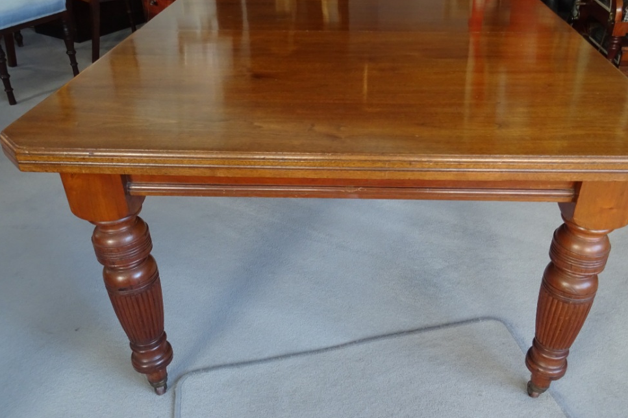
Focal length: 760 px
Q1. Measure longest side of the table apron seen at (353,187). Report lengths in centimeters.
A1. 85 centimeters

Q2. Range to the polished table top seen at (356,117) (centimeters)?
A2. 142 centimeters

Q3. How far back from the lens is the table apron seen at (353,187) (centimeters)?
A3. 143 centimeters

